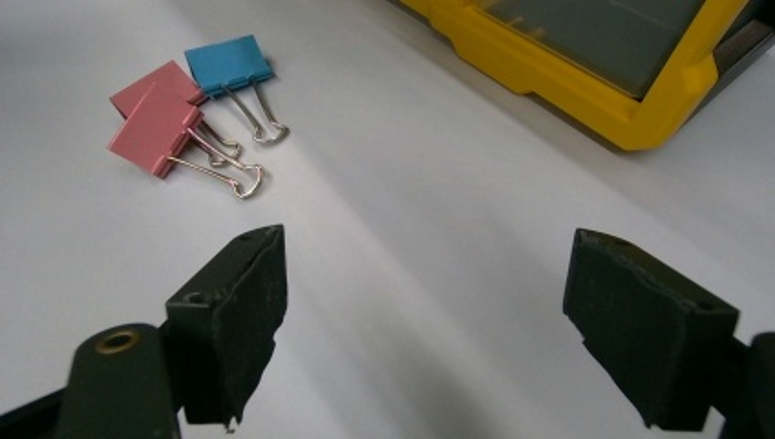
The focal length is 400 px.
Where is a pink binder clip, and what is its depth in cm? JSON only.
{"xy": [158, 132], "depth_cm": 20.4}
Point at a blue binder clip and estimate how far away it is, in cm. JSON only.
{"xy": [229, 66], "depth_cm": 23.5}
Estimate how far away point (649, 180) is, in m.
0.194
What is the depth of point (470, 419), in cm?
14.3
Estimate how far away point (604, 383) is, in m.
0.146
